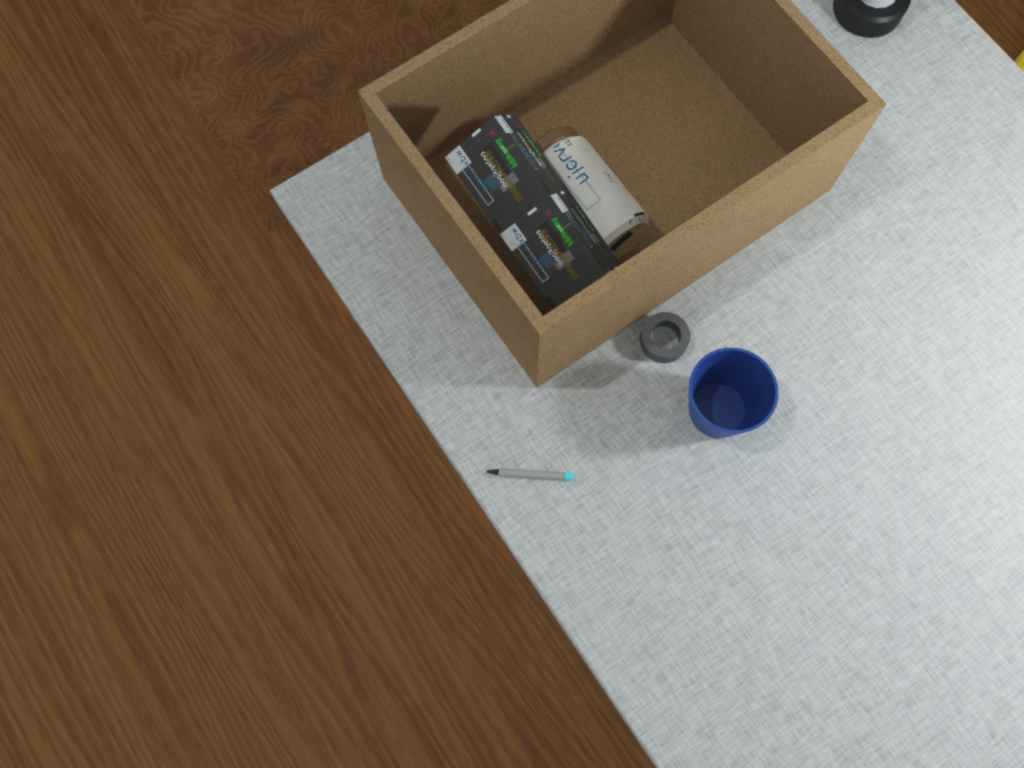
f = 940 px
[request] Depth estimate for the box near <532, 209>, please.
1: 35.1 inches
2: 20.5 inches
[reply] 1
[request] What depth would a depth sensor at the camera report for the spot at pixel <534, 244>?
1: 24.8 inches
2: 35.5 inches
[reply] 2
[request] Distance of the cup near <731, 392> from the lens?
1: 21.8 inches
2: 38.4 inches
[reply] 2
